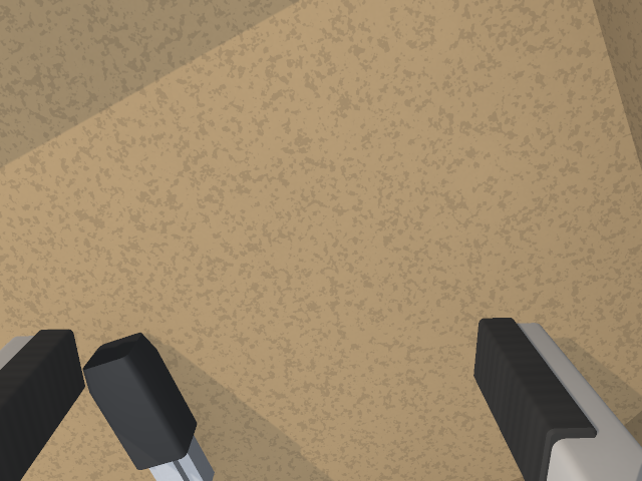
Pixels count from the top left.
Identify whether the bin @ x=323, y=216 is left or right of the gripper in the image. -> right
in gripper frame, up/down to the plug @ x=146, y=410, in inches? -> down 0.7in
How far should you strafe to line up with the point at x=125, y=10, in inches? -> left 1.2in
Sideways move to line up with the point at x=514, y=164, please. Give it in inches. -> right 2.1in
